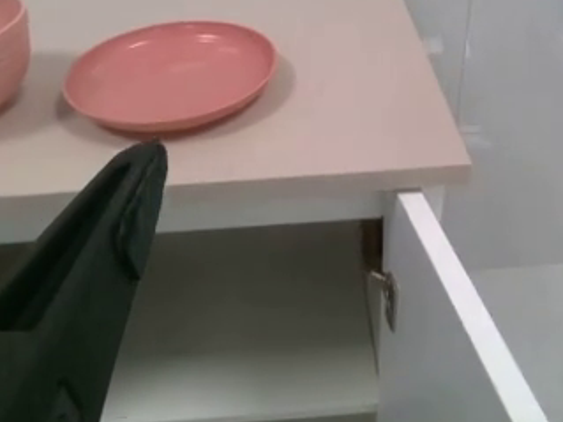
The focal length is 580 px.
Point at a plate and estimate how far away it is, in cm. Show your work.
Position in the image: (170, 76)
Opposite edges: (63, 86), (274, 72)
Size in the image = √((274 - 63)² + (86 - 72)²) = 211 px
Physical size ≈ 16.4 cm
Distance from the camera = focal length × physical size / size in the image = 580 × 16.4 / 211 = 45.1 cm
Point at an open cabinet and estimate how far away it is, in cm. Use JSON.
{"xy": [246, 348], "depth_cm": 68.3}
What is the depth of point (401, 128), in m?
0.415
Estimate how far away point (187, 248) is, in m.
0.794
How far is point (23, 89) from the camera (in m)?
0.463
